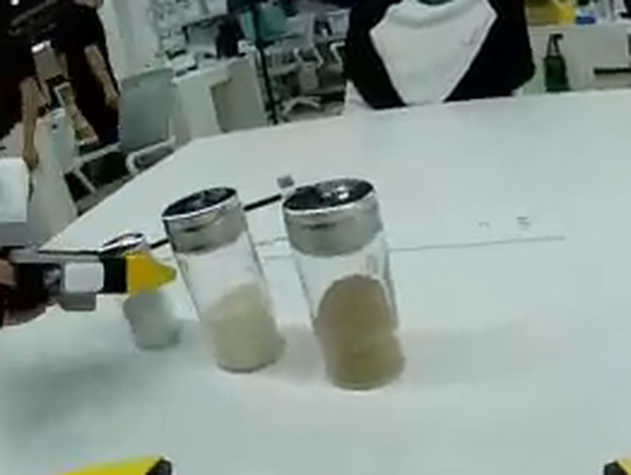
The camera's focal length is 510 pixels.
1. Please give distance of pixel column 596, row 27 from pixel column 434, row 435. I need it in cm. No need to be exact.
288 cm
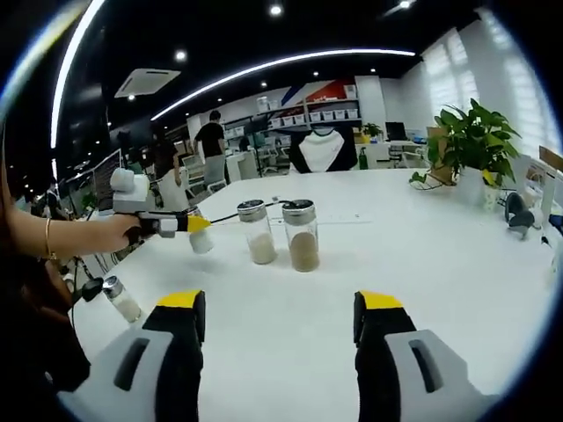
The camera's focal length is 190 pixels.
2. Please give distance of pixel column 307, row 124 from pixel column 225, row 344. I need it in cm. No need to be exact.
523 cm
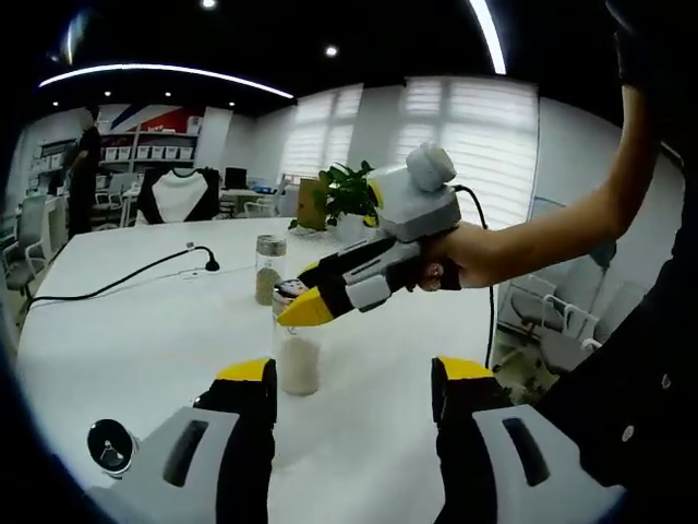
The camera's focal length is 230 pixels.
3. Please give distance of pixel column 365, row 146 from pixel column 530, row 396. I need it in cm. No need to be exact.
328 cm
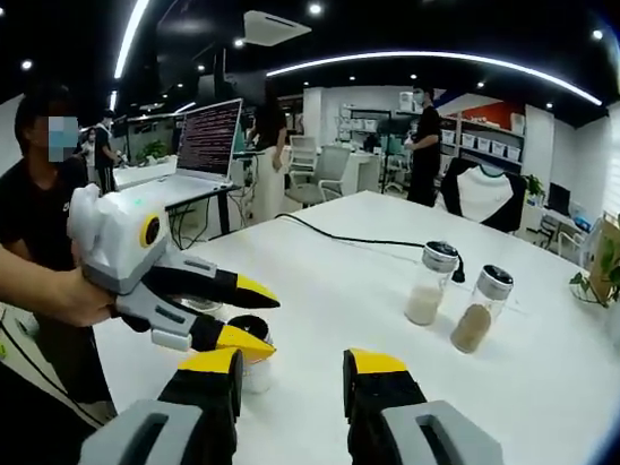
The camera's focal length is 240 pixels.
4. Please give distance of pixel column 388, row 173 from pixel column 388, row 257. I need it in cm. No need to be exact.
455 cm
